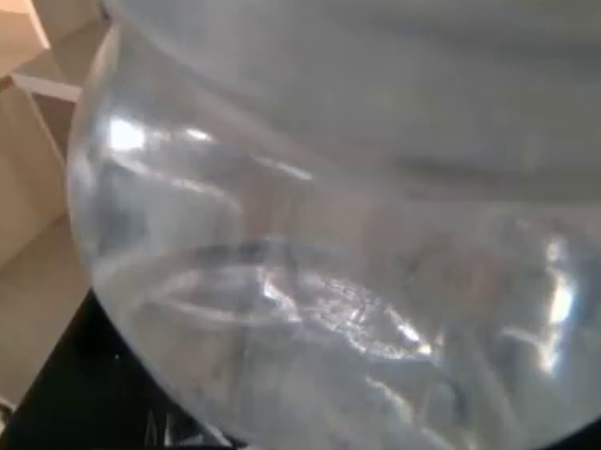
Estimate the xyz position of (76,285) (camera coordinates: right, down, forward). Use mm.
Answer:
(-346, 93, 770)

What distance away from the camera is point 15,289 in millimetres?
776

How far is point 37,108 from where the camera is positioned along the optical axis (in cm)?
77.7

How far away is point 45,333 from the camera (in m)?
0.706

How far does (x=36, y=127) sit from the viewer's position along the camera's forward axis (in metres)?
0.790

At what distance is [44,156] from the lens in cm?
81.8

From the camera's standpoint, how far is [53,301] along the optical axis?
751 mm

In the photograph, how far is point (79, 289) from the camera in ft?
2.504

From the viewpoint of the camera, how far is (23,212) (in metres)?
0.810

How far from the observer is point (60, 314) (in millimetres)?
731
